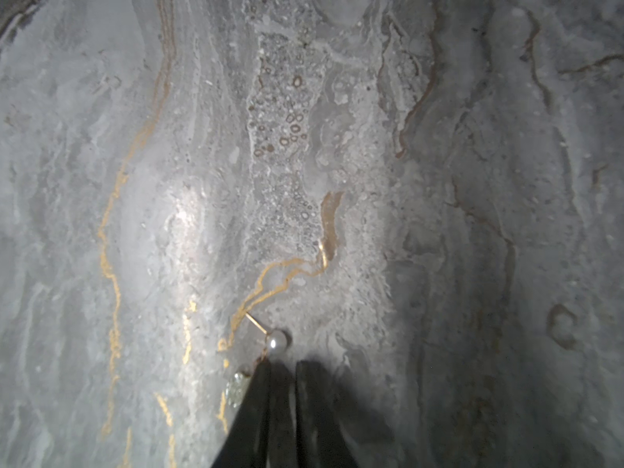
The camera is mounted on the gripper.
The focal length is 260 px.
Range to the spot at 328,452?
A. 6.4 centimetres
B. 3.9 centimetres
A. 6.4 centimetres
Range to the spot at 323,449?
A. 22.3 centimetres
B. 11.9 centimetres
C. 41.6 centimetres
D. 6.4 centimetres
D. 6.4 centimetres
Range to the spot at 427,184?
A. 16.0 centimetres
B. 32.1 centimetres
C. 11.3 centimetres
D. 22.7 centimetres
C. 11.3 centimetres
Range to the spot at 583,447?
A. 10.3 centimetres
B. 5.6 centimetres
A. 10.3 centimetres
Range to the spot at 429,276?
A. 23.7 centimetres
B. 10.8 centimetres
B. 10.8 centimetres
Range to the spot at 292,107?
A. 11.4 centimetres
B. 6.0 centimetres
A. 11.4 centimetres
